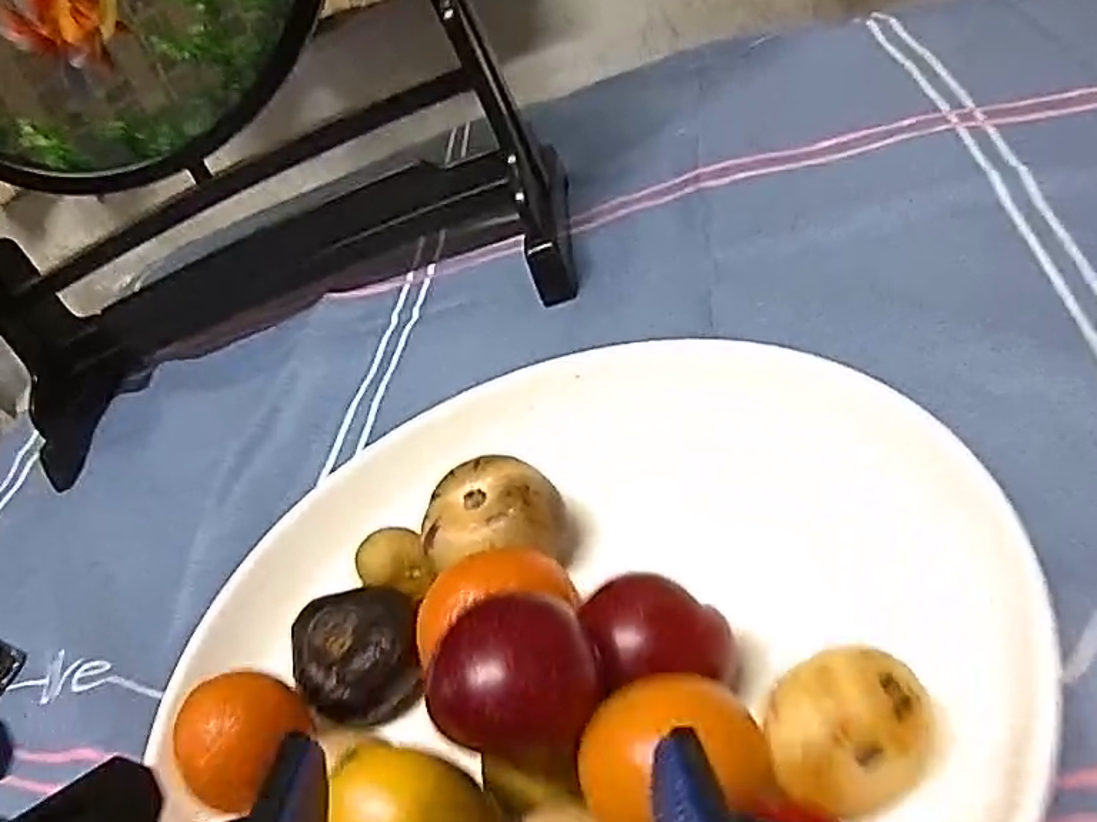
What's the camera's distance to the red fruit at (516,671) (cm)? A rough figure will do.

about 18 centimetres

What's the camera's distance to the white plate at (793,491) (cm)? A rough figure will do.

about 25 centimetres

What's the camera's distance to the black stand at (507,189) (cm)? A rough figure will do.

about 44 centimetres

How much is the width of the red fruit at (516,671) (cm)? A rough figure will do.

about 4 centimetres

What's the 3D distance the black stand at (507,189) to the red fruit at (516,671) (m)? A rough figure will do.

about 0.34 metres

